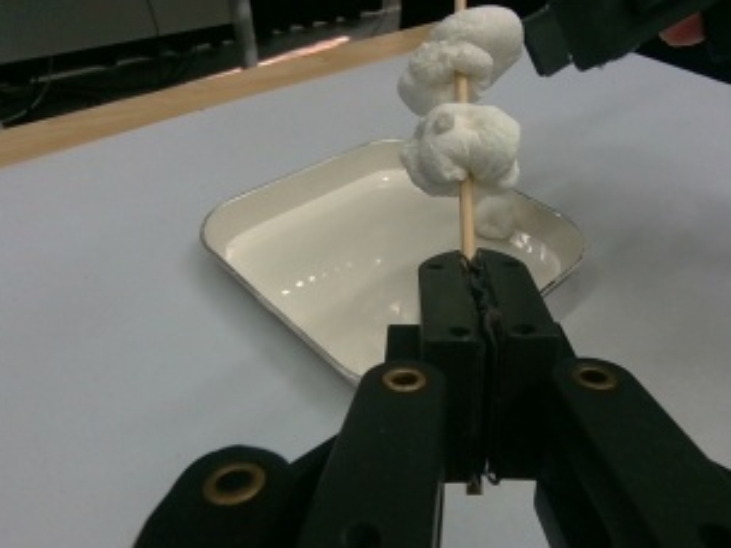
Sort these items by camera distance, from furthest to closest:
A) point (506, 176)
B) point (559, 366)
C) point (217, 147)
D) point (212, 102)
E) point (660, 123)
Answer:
1. point (212, 102)
2. point (660, 123)
3. point (217, 147)
4. point (506, 176)
5. point (559, 366)

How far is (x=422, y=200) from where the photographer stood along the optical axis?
12.02 inches

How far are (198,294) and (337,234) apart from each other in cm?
7.6

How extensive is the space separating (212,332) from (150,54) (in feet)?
6.70

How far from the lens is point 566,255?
0.26 metres

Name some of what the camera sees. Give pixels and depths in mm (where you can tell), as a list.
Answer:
- tray (270, 248): 272 mm
- skewer (465, 217)
- marshmallows (460, 147): 128 mm

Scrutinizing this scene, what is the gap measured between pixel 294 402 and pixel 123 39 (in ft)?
5.51

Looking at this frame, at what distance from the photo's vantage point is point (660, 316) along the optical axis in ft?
0.78

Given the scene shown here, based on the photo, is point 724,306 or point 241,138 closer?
point 724,306

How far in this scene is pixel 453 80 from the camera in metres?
0.16

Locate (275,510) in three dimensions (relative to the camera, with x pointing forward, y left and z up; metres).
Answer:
(0.054, 0.009, -0.024)

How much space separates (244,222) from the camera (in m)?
0.28

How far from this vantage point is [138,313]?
0.790 feet

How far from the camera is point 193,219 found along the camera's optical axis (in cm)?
29.2

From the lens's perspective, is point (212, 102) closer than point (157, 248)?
No

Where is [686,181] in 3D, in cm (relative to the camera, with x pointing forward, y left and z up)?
(32.9, -21.5, 6.2)

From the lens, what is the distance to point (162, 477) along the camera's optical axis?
18.3cm

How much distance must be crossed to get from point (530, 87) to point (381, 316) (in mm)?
304
